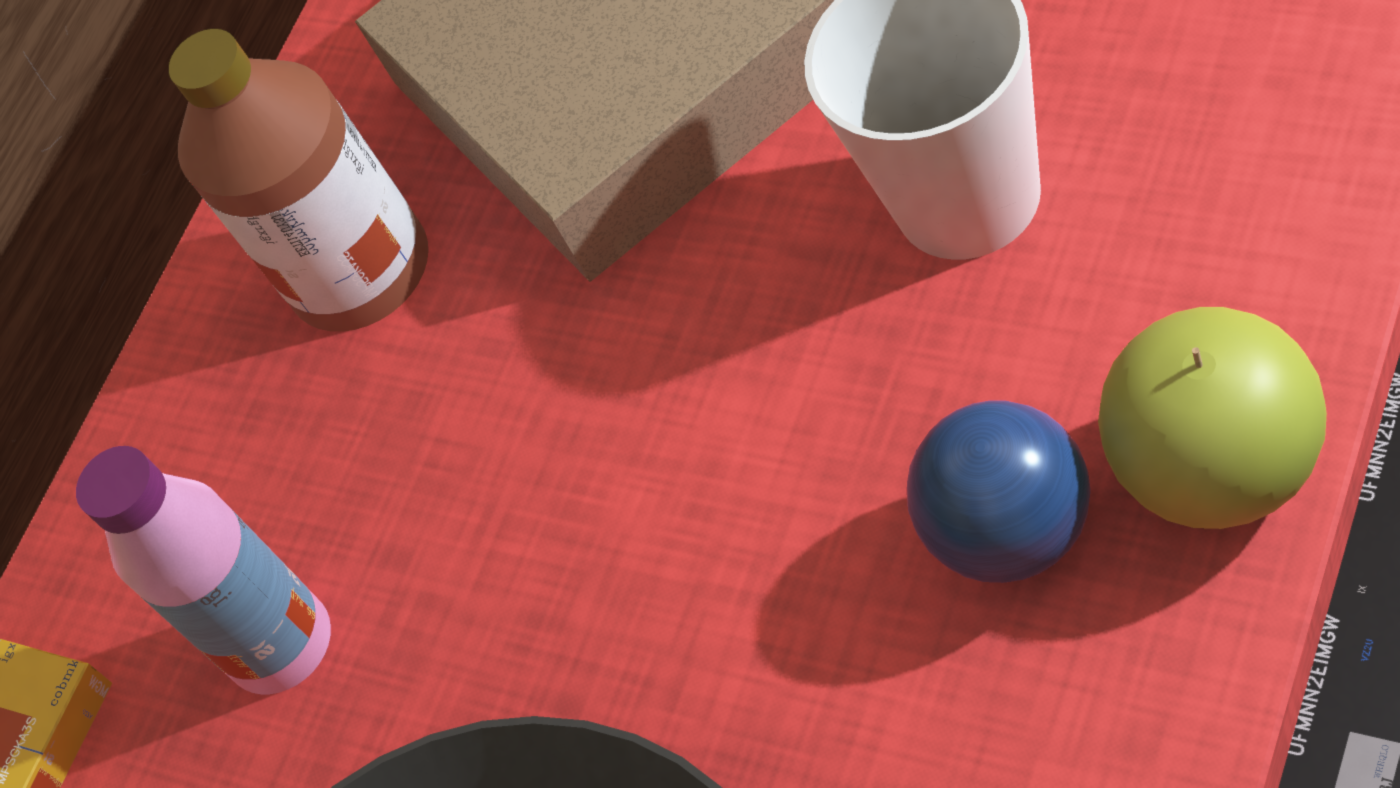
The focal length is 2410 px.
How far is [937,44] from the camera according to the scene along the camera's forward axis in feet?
3.218

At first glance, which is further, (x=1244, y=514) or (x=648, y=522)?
(x=648, y=522)

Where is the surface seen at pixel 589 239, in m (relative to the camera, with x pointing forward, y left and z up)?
(1.029, 0.047, 0.066)

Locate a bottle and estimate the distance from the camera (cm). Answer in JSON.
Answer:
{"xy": [205, 571], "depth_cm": 90.9}

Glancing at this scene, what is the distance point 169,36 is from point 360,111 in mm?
362

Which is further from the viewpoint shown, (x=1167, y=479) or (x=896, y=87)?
(x=896, y=87)

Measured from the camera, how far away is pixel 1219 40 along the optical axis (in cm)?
101.5

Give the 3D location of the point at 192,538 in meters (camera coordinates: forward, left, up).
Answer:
(0.902, 0.190, -0.054)

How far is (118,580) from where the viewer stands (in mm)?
1040

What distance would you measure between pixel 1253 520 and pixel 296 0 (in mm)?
883

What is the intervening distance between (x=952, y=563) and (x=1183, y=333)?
0.118 metres

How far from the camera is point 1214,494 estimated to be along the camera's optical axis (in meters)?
0.852

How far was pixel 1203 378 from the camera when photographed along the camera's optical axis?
0.849m

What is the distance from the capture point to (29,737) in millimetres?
985

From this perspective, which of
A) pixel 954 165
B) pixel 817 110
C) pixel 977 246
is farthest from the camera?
pixel 817 110

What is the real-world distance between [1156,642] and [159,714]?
410 mm

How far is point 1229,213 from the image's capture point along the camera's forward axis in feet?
3.182

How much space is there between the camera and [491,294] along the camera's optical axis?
1060 mm
